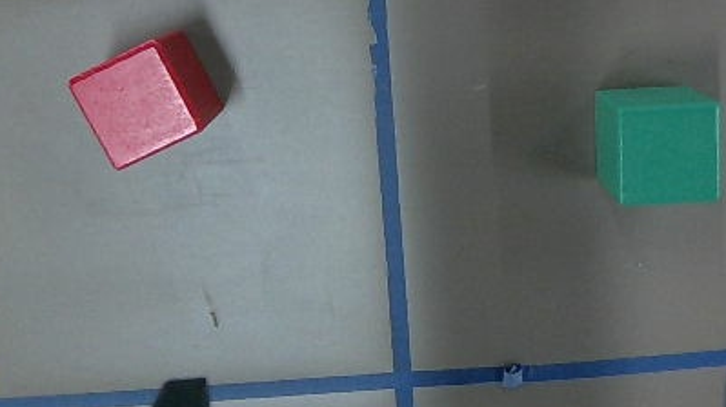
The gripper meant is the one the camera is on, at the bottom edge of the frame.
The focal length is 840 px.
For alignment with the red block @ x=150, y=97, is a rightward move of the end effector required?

No.

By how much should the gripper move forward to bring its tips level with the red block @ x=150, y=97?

The red block @ x=150, y=97: 24.3 centimeters.

